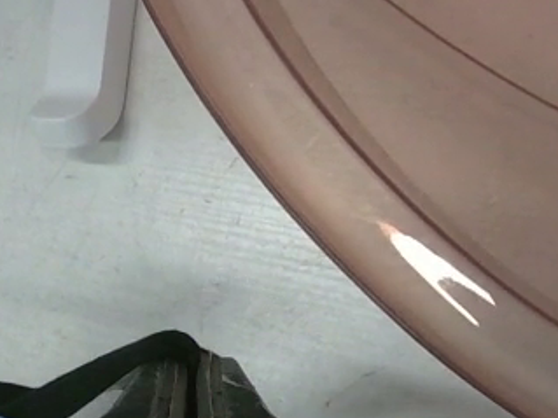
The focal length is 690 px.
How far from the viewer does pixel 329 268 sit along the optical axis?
0.851 feet

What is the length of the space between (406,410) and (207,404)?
5.81 inches

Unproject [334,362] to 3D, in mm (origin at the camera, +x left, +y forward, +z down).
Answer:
(-20, 253, 57)

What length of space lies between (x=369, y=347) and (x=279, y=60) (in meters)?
0.118

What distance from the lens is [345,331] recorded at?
25.4 centimetres

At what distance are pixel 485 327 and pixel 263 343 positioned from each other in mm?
133

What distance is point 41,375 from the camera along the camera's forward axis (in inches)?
11.47

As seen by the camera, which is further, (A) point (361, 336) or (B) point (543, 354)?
(A) point (361, 336)

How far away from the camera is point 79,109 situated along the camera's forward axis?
27.2 centimetres

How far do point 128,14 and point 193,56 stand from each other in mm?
138

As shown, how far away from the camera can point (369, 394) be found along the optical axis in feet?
0.813

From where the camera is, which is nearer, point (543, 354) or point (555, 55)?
point (543, 354)

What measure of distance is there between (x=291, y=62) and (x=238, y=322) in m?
0.122

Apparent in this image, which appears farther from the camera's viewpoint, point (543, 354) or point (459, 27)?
point (459, 27)

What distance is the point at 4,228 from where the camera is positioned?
0.308 m

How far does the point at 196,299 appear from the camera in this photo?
273mm

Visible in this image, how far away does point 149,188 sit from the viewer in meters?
0.287

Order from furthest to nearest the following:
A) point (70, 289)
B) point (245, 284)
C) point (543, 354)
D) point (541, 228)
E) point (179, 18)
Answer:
point (70, 289) > point (245, 284) > point (541, 228) > point (179, 18) > point (543, 354)

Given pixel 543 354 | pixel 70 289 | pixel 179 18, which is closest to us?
pixel 543 354

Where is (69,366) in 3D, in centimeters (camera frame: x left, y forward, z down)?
(9.1, 28.8, 6.8)

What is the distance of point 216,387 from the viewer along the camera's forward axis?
117 millimetres

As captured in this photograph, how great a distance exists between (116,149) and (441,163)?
0.439 feet

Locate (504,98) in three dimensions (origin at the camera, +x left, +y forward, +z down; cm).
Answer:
(-7.6, 24.8, -3.7)
